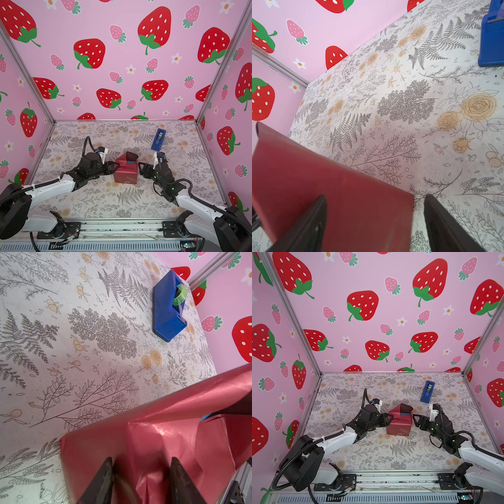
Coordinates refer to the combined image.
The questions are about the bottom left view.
The bright-blue tape dispenser at pixel (167, 311) is approximately 80 millimeters in width.
The range from the camera to the bright-blue tape dispenser at pixel (167, 311) is 330 millimeters.
